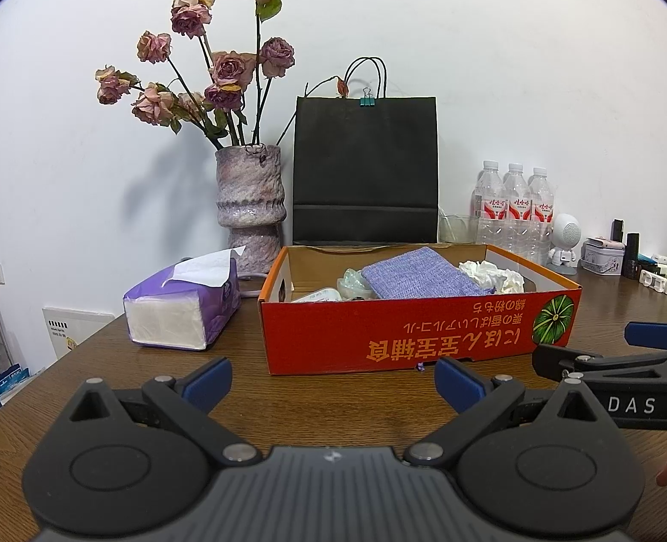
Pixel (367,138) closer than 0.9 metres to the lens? yes
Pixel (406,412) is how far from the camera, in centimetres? 22 centimetres
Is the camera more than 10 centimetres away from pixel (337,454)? no
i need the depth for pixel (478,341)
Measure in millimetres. 274 millimetres
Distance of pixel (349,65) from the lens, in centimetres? 55 centimetres
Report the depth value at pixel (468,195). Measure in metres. 0.64 metres
